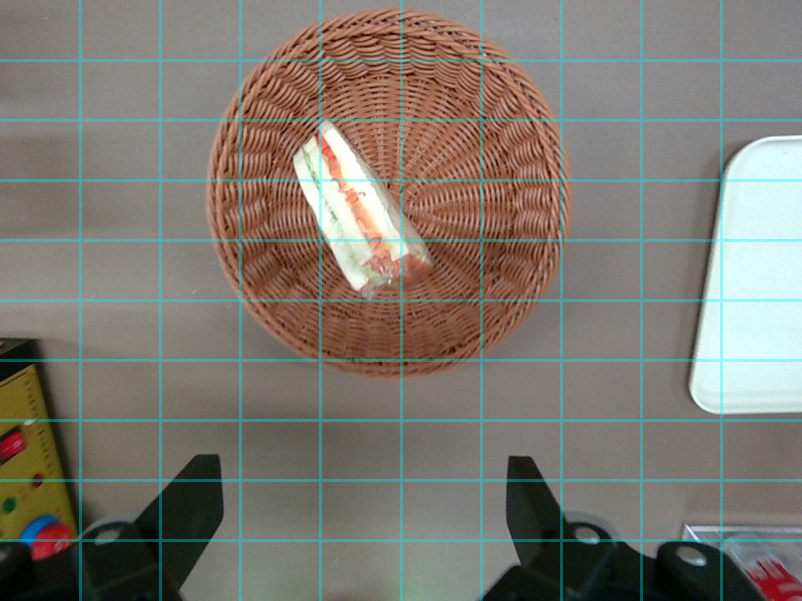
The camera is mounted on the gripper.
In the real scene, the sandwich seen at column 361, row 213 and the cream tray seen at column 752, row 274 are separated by 37 cm, point to point.
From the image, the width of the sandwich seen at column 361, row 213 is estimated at 6 cm.
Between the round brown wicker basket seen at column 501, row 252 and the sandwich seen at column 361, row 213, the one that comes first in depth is the sandwich.
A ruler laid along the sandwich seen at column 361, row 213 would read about 15 cm.
